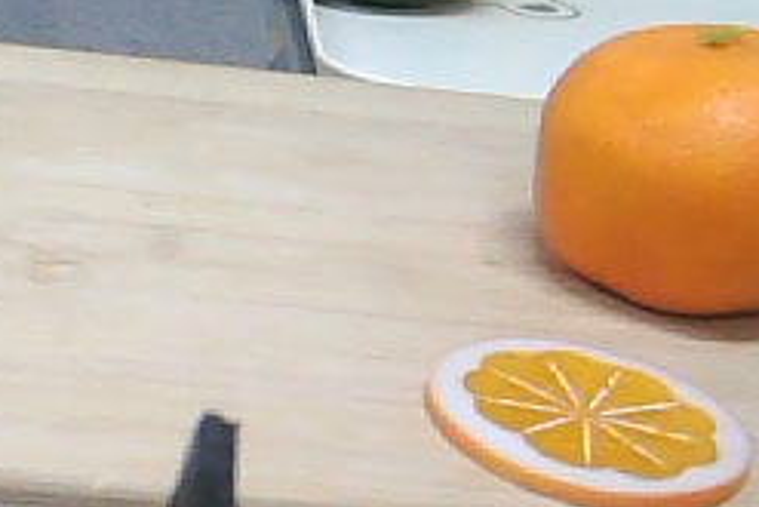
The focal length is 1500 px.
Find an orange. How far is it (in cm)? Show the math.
Location: (711, 155)
Endpoints: (709, 26), (709, 314)
Size in pixels = 314 - 26 = 288 px
True size ≈ 6.4 cm
Distance = focal length × true size / size in pixels = 1500 × 6.4 / 288 = 33.3 cm
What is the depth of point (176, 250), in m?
0.34
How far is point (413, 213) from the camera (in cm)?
37.5
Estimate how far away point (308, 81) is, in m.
0.46
